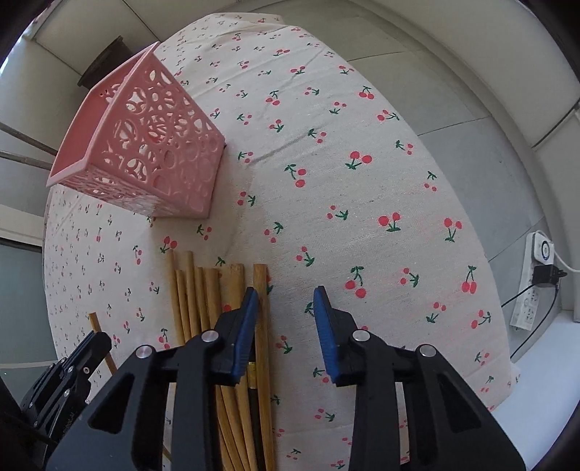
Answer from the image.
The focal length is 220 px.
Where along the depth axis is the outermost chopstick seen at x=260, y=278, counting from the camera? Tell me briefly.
134 mm, roughly.
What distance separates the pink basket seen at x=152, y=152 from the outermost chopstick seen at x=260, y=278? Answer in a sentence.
I get 94 mm.
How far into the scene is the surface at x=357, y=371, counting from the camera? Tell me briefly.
61 mm.
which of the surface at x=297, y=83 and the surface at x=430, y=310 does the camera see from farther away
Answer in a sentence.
The surface at x=297, y=83, it's more distant.
